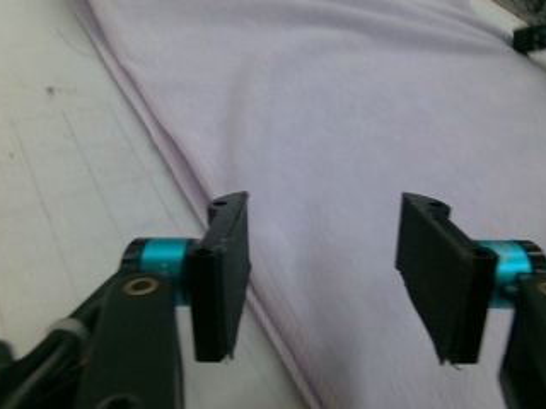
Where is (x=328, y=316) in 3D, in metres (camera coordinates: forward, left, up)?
(0.137, -0.021, -0.042)

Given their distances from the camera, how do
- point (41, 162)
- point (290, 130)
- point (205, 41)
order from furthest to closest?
point (205, 41) > point (290, 130) > point (41, 162)

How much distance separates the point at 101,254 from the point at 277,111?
0.11 meters

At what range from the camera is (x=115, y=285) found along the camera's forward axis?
7.0 cm

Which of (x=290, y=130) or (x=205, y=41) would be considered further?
(x=205, y=41)

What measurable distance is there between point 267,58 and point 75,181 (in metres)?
0.13

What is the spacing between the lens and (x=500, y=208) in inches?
7.13

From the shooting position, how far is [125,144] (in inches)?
6.60

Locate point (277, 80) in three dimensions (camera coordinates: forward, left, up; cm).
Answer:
(20.9, -0.3, 7.0)

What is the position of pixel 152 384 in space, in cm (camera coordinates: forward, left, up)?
(5.0, 1.6, -2.4)

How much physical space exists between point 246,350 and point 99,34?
0.637ft

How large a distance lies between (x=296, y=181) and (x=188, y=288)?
0.10 metres

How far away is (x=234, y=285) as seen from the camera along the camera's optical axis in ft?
0.27

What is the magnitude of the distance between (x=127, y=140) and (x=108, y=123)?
14 mm

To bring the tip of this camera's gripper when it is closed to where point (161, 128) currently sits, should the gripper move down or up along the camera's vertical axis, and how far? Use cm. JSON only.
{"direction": "up", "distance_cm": 4.4}

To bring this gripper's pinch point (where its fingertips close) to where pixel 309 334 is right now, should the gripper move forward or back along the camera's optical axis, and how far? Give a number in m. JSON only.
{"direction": "forward", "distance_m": 0.018}

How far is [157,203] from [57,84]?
87 mm

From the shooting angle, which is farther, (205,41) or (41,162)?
(205,41)

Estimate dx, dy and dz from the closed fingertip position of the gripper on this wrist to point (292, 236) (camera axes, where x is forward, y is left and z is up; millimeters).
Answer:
(42, 6, -6)

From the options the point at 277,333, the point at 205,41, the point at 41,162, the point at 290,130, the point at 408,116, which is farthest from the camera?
the point at 205,41

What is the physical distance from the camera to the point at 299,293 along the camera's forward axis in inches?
5.54

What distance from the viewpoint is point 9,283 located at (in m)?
0.12

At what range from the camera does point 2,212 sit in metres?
0.14

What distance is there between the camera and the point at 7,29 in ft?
0.65

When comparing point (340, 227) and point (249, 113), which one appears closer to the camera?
point (340, 227)

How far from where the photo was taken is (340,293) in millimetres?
145

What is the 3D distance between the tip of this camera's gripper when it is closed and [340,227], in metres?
0.05
